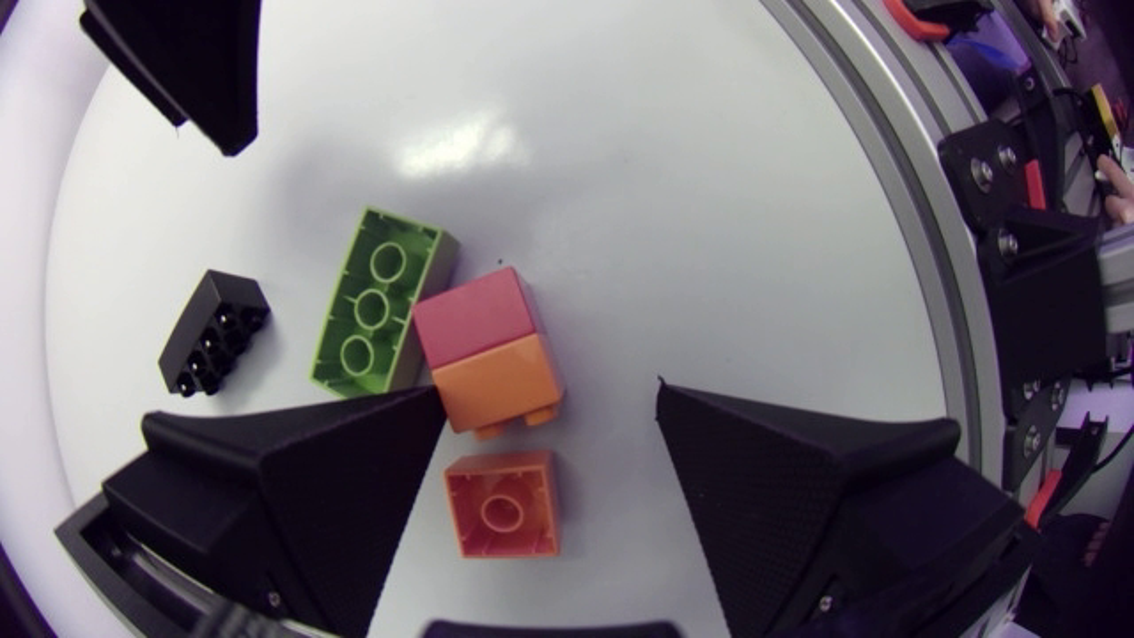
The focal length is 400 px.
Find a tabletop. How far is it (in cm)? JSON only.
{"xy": [711, 211], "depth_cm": 13.4}
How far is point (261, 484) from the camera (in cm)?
3.9
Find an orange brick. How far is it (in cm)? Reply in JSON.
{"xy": [500, 383], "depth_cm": 10.4}
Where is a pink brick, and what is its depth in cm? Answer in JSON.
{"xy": [473, 318], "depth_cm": 10.7}
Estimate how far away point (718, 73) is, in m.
0.142
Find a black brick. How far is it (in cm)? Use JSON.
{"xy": [211, 332], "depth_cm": 12.1}
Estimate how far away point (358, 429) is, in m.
0.067
